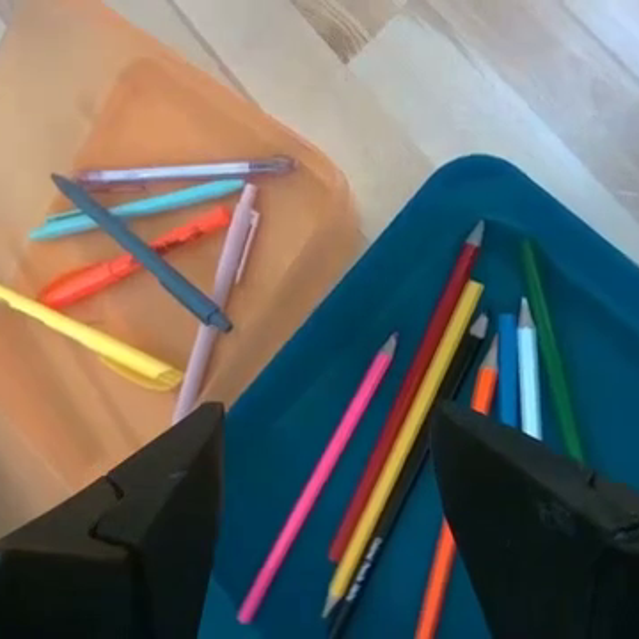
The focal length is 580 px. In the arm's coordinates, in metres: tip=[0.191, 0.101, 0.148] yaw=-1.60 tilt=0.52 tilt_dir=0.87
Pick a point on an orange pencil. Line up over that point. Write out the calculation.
Orange pencil: pixel (487, 373)
Spot straight below the gripper: (442, 350)
Offset right in the picture ≈ 0.019 m
Offset up in the picture ≈ -0.009 m
Picture right, in the arm's axes = (cos(yaw), sin(yaw)) = (cos(-1.60), sin(-1.60)) = (-0.029, -1.000)
Picture up, in the arm's axes = (-sin(yaw), cos(yaw)) = (1.000, -0.029)
Move = offset right · picture right + offset up · picture up = 0.019 · (-0.029, -1.000) + (-0.009) · (1.000, -0.029) = (-0.010, -0.019) m
Target = tip + move = (0.191, 0.101) + (-0.010, -0.019) = (0.181, 0.082) m
Length of the move = √((-0.010)² + (-0.019)²) = 0.021 m
Lined up already (within 0.02 m)? 0.021 ≥ 0.02, so no
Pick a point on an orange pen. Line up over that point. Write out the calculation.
Orange pen: pixel (80, 283)
Spot straight below the gripper: (442, 350)
Offset right in the picture ≈ -0.202 m
Offset up in the picture ≈ 0.032 m
Picture right, in the arm's axes = (cos(yaw), sin(yaw)) = (cos(-1.60), sin(-1.60)) = (-0.029, -1.000)
Picture up, in the arm's axes = (-sin(yaw), cos(yaw)) = (1.000, -0.029)
Move = offset right · picture right + offset up · picture up = -0.202 · (-0.029, -1.000) + 0.032 · (1.000, -0.029) = (0.038, 0.201) m
Target = tip + move = (0.191, 0.101) + (0.038, 0.201) = (0.229, 0.302) m
Length of the move = √(0.038² + 0.201²) = 0.205 m
Lined up already (within 0.02 m)? 0.205 ≥ 0.02, so no
